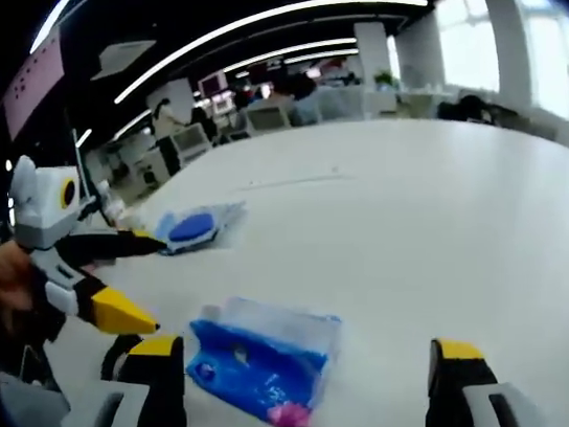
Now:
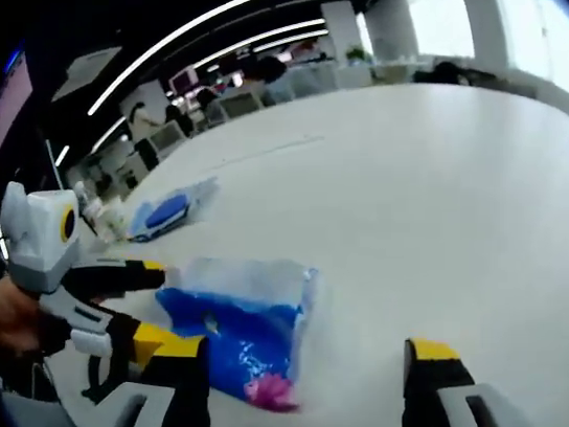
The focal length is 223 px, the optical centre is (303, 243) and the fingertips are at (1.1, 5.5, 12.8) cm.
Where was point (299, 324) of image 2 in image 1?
[325, 369]
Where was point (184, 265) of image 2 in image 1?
[221, 303]
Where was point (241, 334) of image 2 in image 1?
[268, 367]
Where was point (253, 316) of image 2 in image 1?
[285, 356]
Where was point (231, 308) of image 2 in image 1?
[263, 346]
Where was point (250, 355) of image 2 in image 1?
[276, 386]
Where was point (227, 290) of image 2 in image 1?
[260, 330]
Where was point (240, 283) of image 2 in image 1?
[272, 325]
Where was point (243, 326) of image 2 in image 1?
[272, 361]
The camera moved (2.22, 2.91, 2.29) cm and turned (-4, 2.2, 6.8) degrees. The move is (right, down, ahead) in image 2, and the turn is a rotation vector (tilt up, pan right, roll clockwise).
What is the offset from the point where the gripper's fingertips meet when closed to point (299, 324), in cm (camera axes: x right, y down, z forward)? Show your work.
Match in image 1: (325, 369)
Lens distortion: too large to triangulate
Estimated depth ≈ 13.0 cm
Right of the camera ≈ -0.2 cm
Down from the camera ≈ 5.0 cm
Offset = (right, down, depth) − fingertips = (-0.2, 5.0, 13.0) − (1.1, 5.5, 12.8) = (-1.3, -0.5, 0.2) cm
Is that point where the fingertips would close? yes
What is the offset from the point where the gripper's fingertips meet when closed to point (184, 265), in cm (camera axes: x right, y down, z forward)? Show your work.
Match in image 1: (221, 303)
Lens distortion: too large to triangulate
Estimated depth ≈ 24.4 cm
Right of the camera ≈ -14.5 cm
Down from the camera ≈ 2.6 cm
Offset = (right, down, depth) − fingertips = (-14.5, 2.6, 24.4) − (1.1, 5.5, 12.8) = (-15.6, -2.9, 11.6) cm
Is that point where the fingertips would close? no
